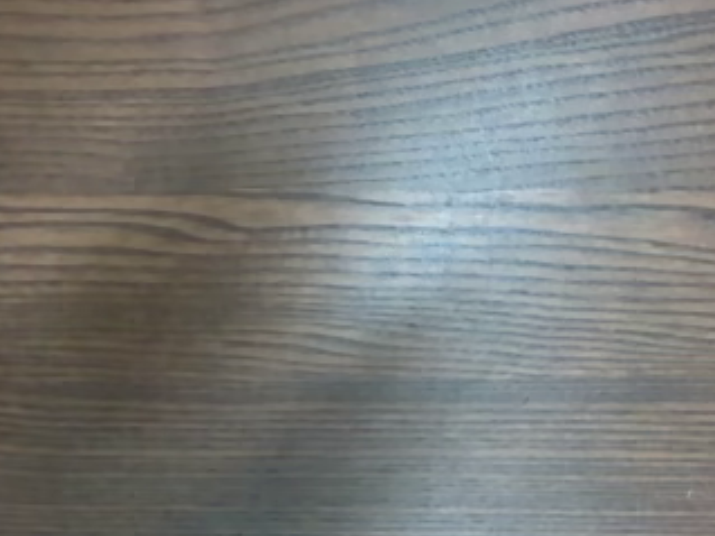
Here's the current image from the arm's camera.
Along the camera's viewing axis, the point at (449, 245) is 28.3 centimeters out.
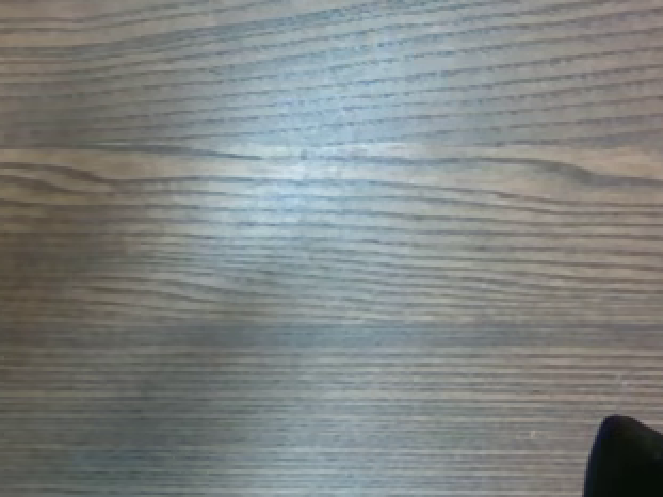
Along the camera's viewing axis, the point at (192, 41) is 27.0 centimeters out.
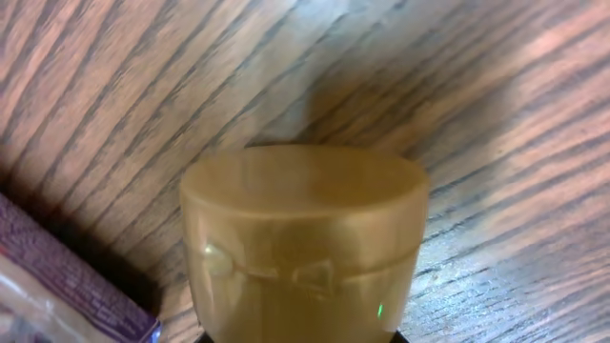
Along the camera's viewing axis, the point at (548, 26) is 7.3 centimeters out.
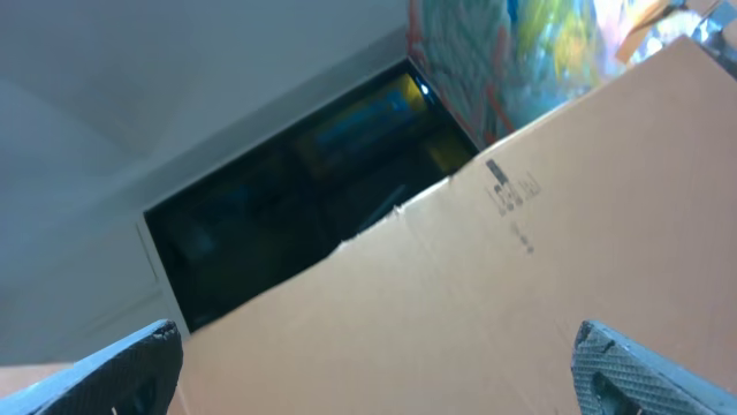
Along the camera's viewing axis, the point at (319, 195) is 282.7 centimeters out.
